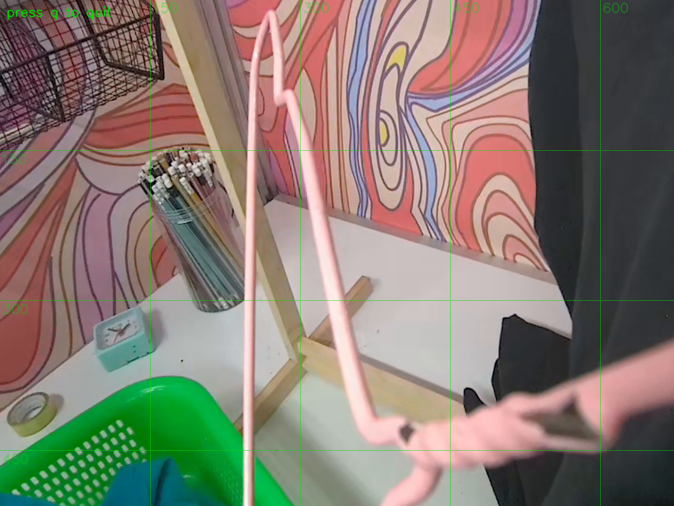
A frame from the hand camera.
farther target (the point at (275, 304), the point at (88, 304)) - The point at (88, 304)
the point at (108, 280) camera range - 801 millimetres
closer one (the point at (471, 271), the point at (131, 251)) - The point at (471, 271)
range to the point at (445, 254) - 720 millimetres
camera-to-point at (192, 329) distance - 704 millimetres
